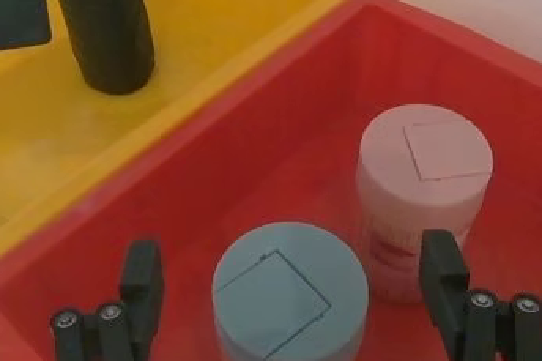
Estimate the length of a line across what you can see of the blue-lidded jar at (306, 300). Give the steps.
Real size ≈ 4.8 cm
Opposite edges: (213, 303), (368, 299)
Size in the image = sqrt((368 - 213)^2 + (303 - 299)^2) = 155 px
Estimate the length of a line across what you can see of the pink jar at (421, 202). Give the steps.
Real size ≈ 4.5 cm
Opposite edges: (361, 202), (482, 202)
Size in the image = 482 - 361 = 121 px
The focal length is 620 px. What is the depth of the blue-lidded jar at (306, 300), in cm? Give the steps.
Distance from the camera = focal length * real size / size in the image = 620 * 4.8 / 155 = 19.2 cm
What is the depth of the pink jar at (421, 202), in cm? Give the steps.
Distance from the camera = focal length * real size / size in the image = 620 * 4.5 / 121 = 23.1 cm
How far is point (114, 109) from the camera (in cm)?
36.7
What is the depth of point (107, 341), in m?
0.14
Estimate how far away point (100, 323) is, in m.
0.14
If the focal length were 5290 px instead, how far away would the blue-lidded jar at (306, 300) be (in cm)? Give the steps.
Distance from the camera = focal length * real size / size in the image = 5290 * 4.8 / 155 = 163.8 cm
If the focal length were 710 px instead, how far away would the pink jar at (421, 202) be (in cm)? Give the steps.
Distance from the camera = focal length * real size / size in the image = 710 * 4.5 / 121 = 26.4 cm
